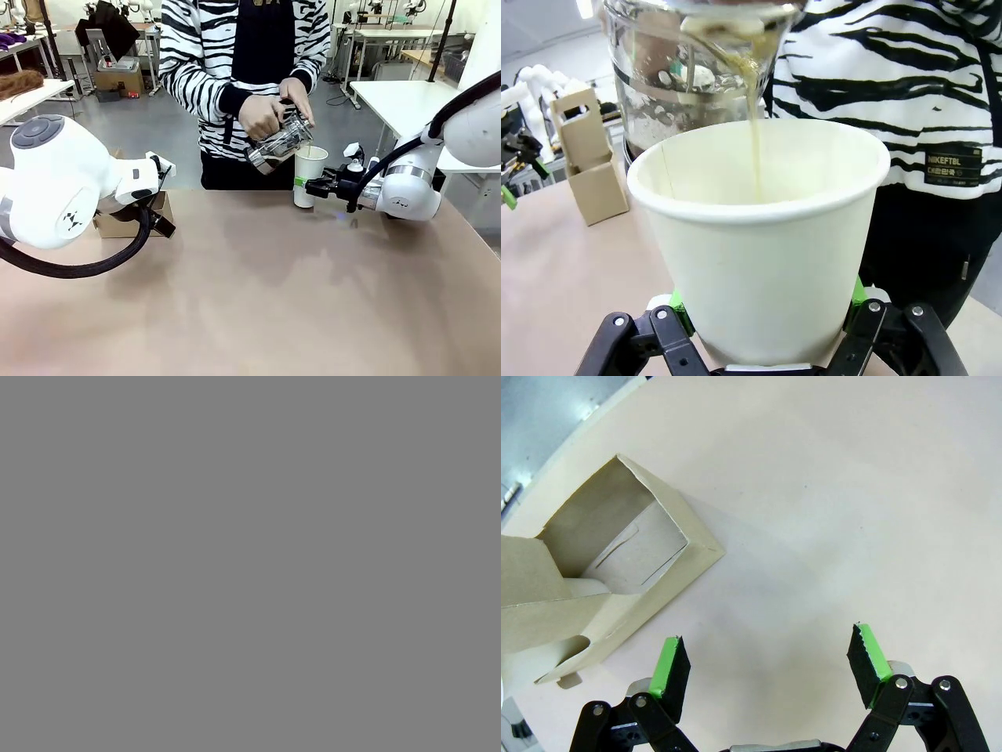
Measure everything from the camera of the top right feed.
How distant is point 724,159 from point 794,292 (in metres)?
0.070

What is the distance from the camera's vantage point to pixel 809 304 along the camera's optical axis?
0.076 metres

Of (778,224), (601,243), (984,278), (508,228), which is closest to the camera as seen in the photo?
(778,224)

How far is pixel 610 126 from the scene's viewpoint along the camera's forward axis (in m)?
1.712

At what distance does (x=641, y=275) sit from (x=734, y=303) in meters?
0.266

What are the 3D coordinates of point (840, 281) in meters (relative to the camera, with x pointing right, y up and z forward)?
(0.026, -0.026, 0.079)

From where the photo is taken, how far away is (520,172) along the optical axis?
159.8cm

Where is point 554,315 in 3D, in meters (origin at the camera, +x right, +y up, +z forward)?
(-0.220, -0.136, 0.242)

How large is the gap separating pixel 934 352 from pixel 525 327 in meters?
0.365

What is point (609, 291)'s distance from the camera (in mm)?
280

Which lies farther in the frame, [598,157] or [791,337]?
[598,157]

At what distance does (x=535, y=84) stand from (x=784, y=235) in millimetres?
2381

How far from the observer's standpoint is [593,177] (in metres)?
0.414

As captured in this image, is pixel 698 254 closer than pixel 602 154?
Yes

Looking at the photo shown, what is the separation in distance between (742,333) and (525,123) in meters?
2.301

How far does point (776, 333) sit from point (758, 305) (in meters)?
0.016

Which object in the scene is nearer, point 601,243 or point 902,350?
point 902,350

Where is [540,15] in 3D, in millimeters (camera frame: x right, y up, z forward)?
(-3539, 2987, 3049)

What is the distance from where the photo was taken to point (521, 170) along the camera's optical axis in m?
1.643

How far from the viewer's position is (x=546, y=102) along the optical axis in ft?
6.965

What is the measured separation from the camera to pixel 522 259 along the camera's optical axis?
34.9 centimetres

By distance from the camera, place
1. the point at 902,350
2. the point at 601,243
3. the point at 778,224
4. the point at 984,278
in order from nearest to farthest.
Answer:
the point at 778,224 → the point at 902,350 → the point at 601,243 → the point at 984,278

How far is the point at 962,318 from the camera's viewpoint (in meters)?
0.981
